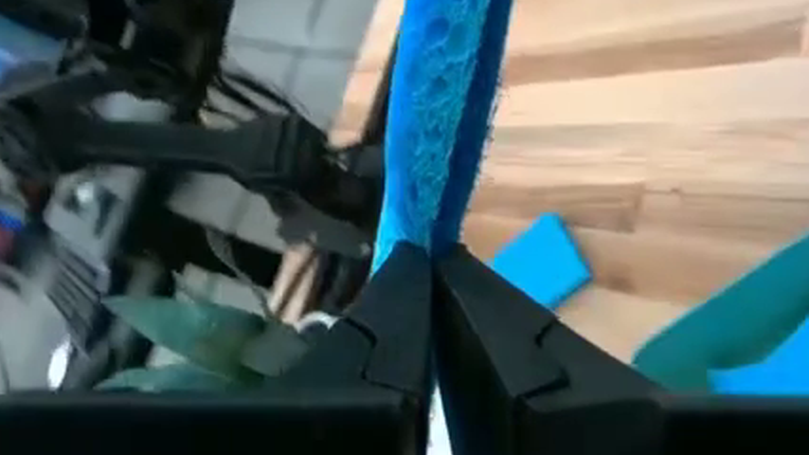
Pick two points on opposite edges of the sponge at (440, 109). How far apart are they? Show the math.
Actual size ≈ 1.6 cm
Endpoints: (388, 100), (489, 118)
Apparent size = √((489 − 388)² + (118 − 100)²) = 103 px
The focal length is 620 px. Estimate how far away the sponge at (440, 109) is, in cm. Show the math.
Distance from the camera = focal length × actual size / apparent size = 620 × 1.6 / 103 = 9.6 cm
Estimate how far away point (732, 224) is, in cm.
39.4
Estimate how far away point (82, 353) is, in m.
1.03
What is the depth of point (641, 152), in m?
0.47
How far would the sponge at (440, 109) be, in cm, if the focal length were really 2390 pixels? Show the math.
Distance from the camera = focal length × actual size / apparent size = 2390 × 1.6 / 103 = 37.1 cm
